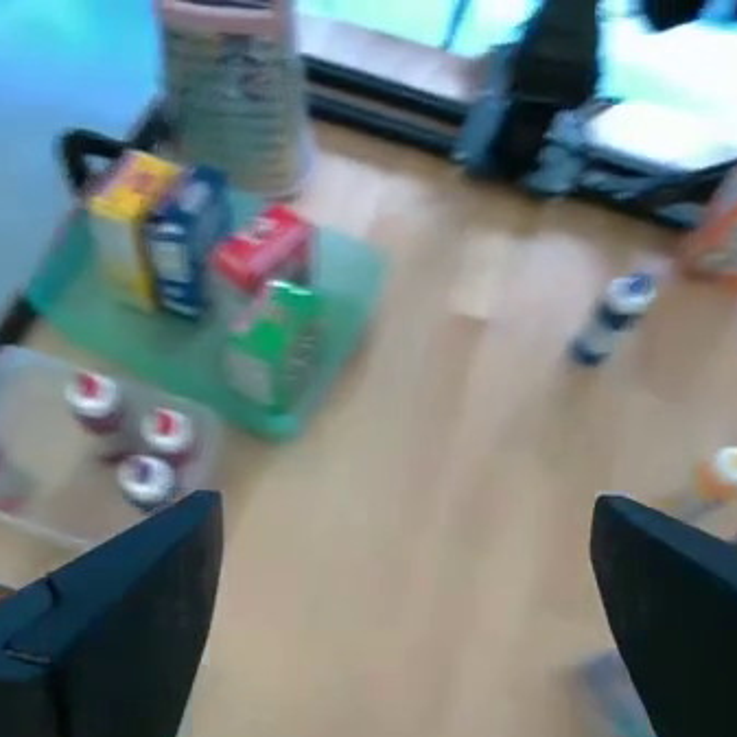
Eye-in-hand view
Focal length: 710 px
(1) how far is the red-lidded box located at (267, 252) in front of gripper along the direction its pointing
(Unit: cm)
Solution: 43.9 cm
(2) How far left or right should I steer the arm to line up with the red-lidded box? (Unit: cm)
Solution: left: 6.5 cm
